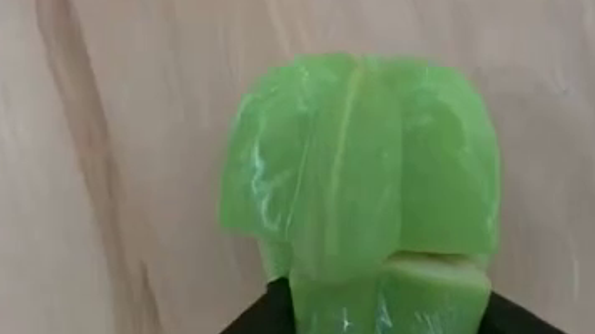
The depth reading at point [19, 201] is 137 millimetres.
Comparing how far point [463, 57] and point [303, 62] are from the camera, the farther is point [463, 57].
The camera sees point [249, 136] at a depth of 92 millimetres.
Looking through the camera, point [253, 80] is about 131 millimetres away.
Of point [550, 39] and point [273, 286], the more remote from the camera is point [550, 39].
